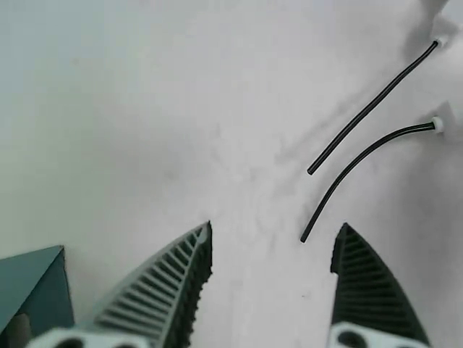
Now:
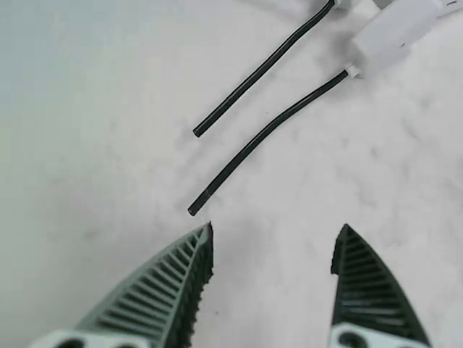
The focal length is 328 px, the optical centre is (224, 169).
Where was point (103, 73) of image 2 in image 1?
[211, 91]
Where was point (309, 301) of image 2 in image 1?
hidden
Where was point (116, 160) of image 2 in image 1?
[224, 173]
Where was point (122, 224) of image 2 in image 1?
[229, 224]
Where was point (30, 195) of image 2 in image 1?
[156, 191]
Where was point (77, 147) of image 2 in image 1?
[192, 157]
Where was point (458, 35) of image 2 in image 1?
out of view
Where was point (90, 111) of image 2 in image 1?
[201, 126]
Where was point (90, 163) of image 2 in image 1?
[202, 172]
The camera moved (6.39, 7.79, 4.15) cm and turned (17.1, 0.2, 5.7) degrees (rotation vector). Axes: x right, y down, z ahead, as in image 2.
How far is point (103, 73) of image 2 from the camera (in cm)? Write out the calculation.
In image 1: (211, 91)
Lens distortion: small
With the camera's turn undone = (211, 91) rotated by (-17.1, -0.2, -5.7) degrees = (208, 192)
Parallax in y = 192 − 73 = 119 px
Pixels from centre = 192 − 169 = 23 px
Depth = (focal length × move down − pixels from centre × move ahead) / parallax = (328 × 7.79 − 23 × 4.15) / 119 = (2555.12 − 95.45) / 119 = 2459.67 / 119 = 20.7 cm
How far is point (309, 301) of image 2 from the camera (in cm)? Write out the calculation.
In image 1: hidden, so can't triangulate
Depth ≈ 15.0 cm
